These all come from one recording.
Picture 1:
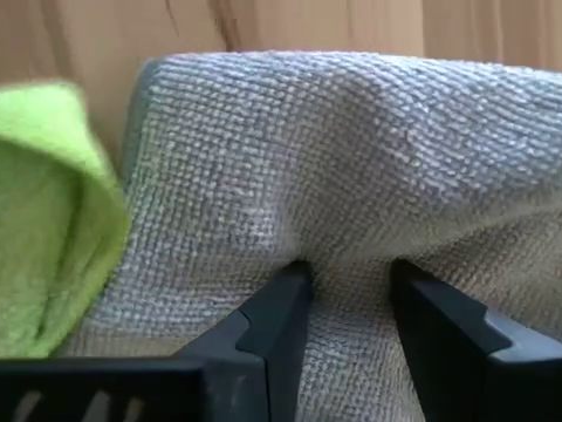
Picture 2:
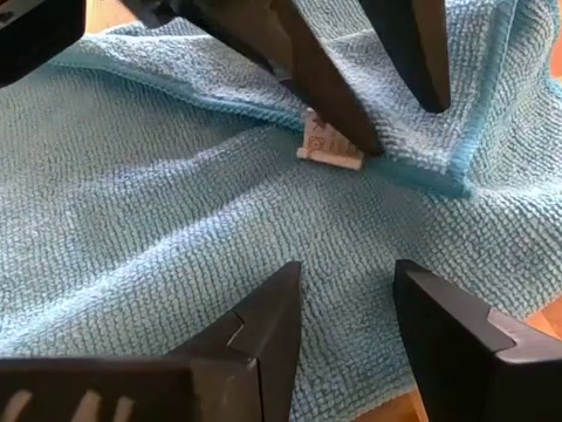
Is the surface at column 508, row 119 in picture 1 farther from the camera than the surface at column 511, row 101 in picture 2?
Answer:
no
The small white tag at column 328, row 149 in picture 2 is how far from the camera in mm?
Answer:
128
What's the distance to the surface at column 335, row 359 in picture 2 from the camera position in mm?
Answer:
102
